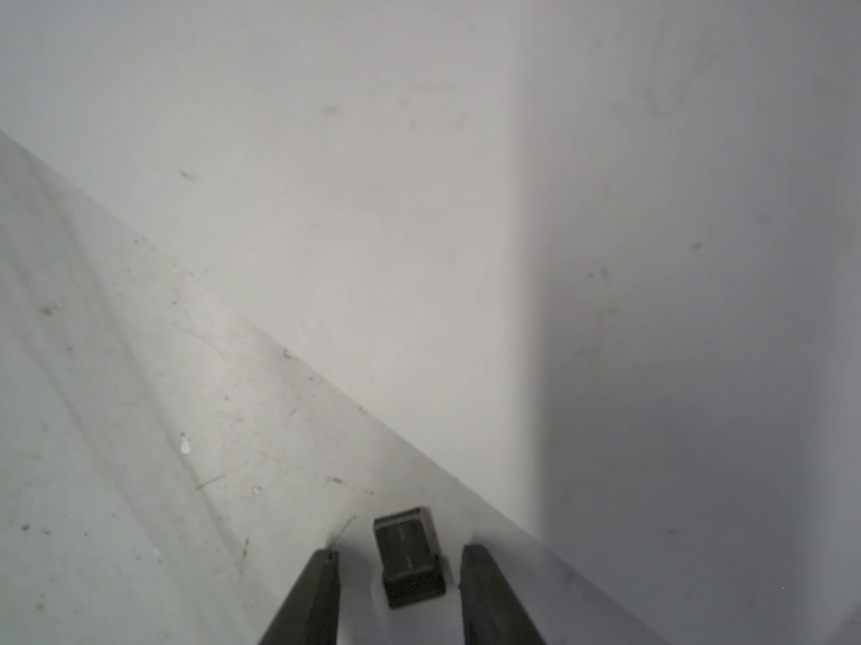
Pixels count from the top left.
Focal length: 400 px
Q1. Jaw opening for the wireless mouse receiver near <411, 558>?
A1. about 0.015 m

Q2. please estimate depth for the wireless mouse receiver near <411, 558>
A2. about 0.095 m

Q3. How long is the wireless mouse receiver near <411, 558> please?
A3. about 0.021 m

